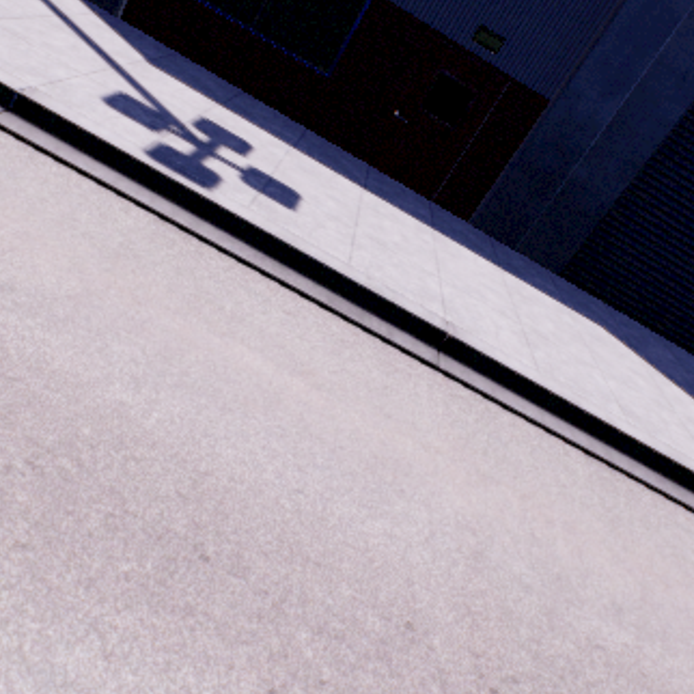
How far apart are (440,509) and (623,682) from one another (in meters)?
1.58

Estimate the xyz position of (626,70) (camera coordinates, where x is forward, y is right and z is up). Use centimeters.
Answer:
(1084, 453, 453)

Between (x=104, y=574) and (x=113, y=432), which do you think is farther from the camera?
(x=113, y=432)

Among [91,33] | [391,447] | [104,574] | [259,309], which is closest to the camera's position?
[104,574]

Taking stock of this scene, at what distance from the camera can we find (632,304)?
525 inches

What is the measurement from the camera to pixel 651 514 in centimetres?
720

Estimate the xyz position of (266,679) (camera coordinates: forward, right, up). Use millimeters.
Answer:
(3426, -385, -1540)

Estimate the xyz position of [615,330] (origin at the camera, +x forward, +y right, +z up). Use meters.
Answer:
(11.49, 4.42, 0.32)

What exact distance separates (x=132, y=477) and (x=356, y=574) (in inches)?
56.8

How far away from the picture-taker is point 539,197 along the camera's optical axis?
1192 cm

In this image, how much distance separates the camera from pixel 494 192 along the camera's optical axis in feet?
39.1

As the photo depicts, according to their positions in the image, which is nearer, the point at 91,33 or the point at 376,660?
the point at 376,660

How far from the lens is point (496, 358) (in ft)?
24.7

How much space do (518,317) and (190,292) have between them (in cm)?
496

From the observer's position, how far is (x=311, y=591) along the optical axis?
13.1 feet

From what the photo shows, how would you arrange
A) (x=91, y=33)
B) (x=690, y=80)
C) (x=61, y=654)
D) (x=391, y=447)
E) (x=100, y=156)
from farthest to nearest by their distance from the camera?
(x=690, y=80)
(x=91, y=33)
(x=100, y=156)
(x=391, y=447)
(x=61, y=654)

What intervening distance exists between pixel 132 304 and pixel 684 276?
11.2 m

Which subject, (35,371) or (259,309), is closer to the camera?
(35,371)

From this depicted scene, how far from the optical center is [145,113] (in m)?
7.95

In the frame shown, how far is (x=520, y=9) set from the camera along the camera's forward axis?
10694 millimetres

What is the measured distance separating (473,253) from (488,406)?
4.15 metres

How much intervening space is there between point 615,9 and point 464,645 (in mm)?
10086

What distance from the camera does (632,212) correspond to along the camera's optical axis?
40.9 ft
